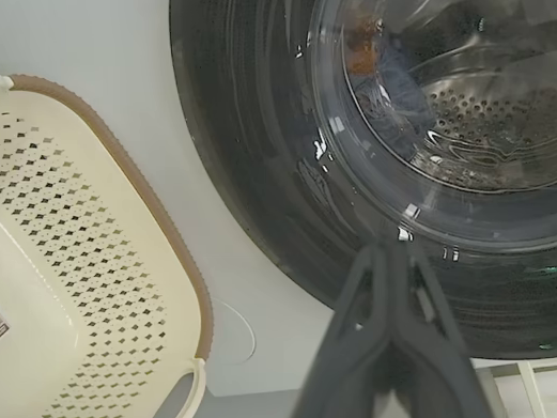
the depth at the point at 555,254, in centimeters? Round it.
37 centimeters
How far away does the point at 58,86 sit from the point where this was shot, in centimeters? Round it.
42 centimeters
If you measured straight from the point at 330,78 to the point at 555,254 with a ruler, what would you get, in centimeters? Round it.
22 centimeters
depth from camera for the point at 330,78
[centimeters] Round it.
40 centimeters
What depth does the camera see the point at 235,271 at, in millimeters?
492 millimeters
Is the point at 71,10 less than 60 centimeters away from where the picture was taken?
Yes
